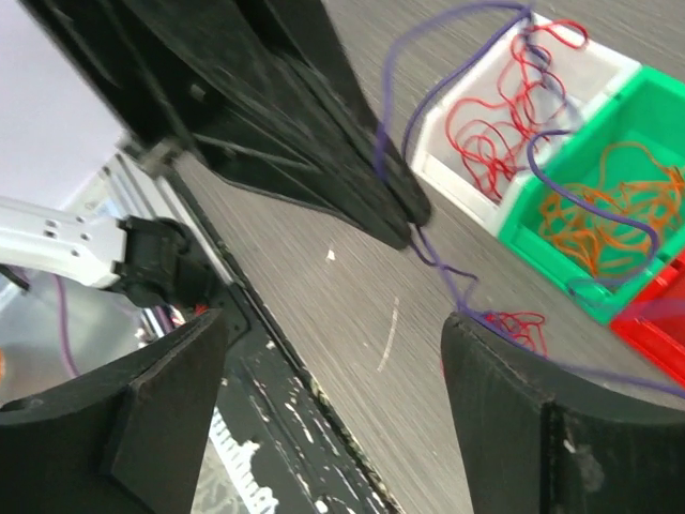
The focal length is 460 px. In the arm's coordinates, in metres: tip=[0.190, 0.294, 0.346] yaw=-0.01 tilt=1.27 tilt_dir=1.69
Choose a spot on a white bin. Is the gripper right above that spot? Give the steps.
White bin: at (593, 70)
Going straight down, the gripper lands at: (470, 400)
Error right in the picture ≈ 0.147 m
Error up in the picture ≈ 0.273 m
Picture right, in the arm's axes = (cos(yaw), sin(yaw)) = (cos(-0.01), sin(-0.01)) = (1.000, -0.010)
Picture up, in the arm's axes = (-sin(yaw), cos(yaw)) = (0.010, 1.000)
Move = error right * picture right + error up * picture up = 0.147 * (1.000, -0.010) + 0.273 * (0.010, 1.000) = (0.150, 0.272) m
Goal = tip + move = (0.190, 0.294) + (0.150, 0.272) = (0.340, 0.566) m
Distance to move = sqrt(0.150^2 + 0.272^2) = 0.311 m
Lined up (within 0.02 m)? 0.311 >= 0.02, so no
